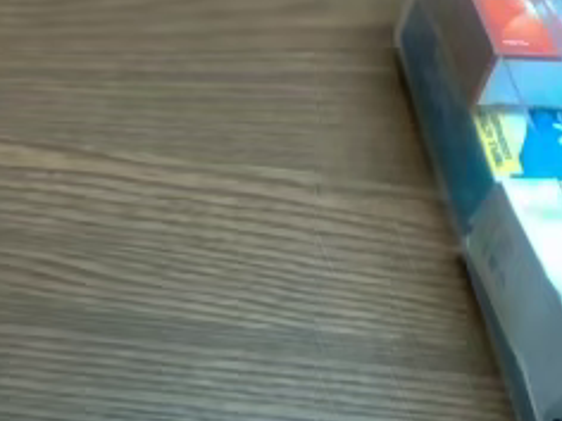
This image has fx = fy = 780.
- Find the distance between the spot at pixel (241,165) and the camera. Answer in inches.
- Somewhere near 12.1 inches.
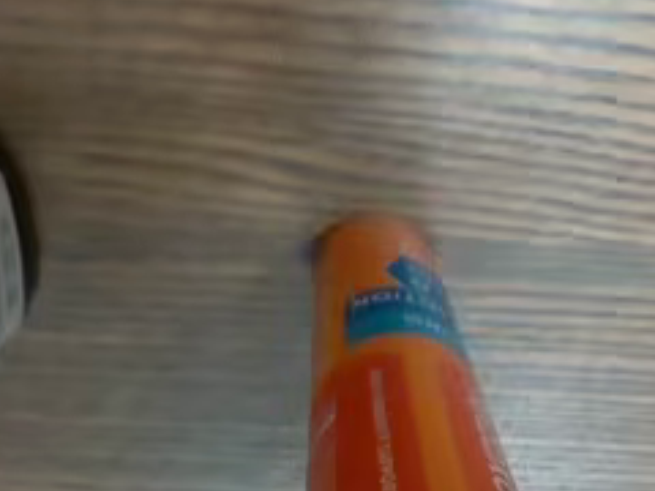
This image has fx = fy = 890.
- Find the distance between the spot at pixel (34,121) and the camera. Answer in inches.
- Somewhere near 7.8 inches.
